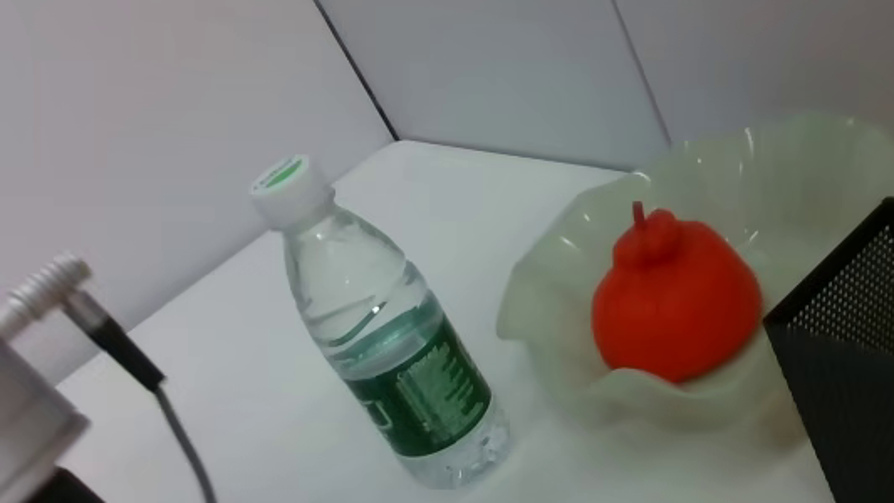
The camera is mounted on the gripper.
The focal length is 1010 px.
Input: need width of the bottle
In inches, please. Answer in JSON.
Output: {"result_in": 2.2}
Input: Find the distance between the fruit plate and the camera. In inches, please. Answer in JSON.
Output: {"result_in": 21.4}
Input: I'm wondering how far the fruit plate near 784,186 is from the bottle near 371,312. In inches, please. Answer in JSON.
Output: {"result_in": 9.2}
